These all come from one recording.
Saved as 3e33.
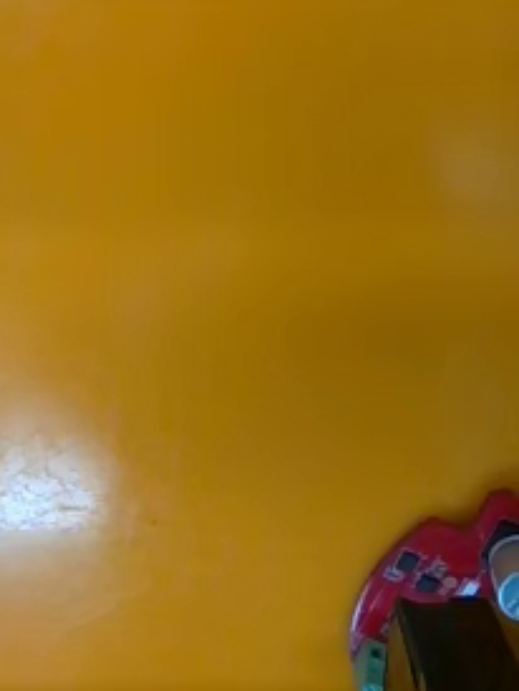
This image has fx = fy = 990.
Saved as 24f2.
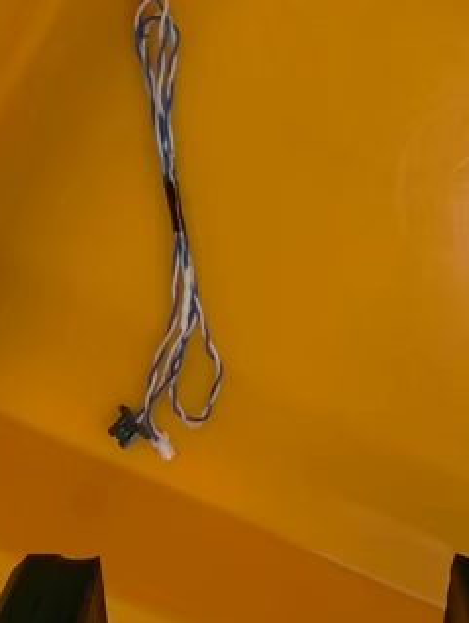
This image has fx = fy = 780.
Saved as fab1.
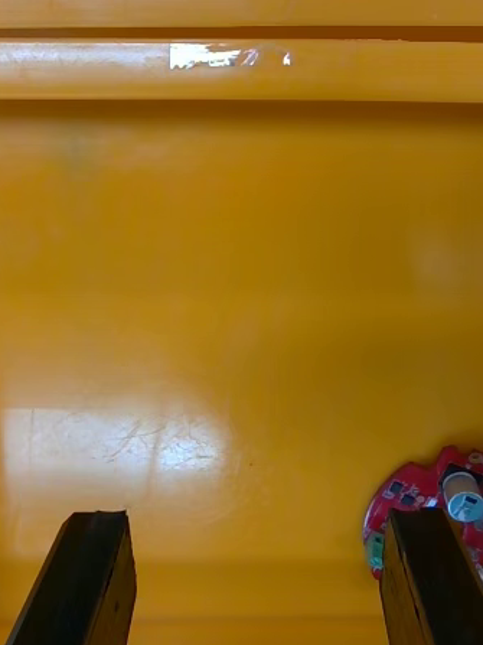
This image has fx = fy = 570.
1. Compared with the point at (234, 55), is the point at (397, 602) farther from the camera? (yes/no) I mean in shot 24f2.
yes
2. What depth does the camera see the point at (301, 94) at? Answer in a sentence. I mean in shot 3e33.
The estimated depth of the point at (301, 94) from the camera is 0.223 m.
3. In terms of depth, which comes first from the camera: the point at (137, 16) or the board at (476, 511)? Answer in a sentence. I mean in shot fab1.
Between the point at (137, 16) and the board at (476, 511), the one more in the foreground is the point at (137, 16).
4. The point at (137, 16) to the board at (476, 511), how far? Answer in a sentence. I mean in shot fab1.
The actual distance between the point at (137, 16) and the board at (476, 511) is close to 0.236 m.
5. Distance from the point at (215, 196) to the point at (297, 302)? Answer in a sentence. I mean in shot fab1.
The distance of the point at (297, 302) from the point at (215, 196) is about 0.056 m.
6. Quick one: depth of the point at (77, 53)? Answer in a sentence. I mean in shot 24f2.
From the lens, the point at (77, 53) is about 0.245 m away.
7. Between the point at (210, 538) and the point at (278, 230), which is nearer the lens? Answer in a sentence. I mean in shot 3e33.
When the point at (278, 230) and the point at (210, 538) are compared by distance to the camera, the closer is the point at (278, 230).
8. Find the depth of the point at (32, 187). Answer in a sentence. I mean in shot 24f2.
The camera sees the point at (32, 187) at a depth of 0.255 m.
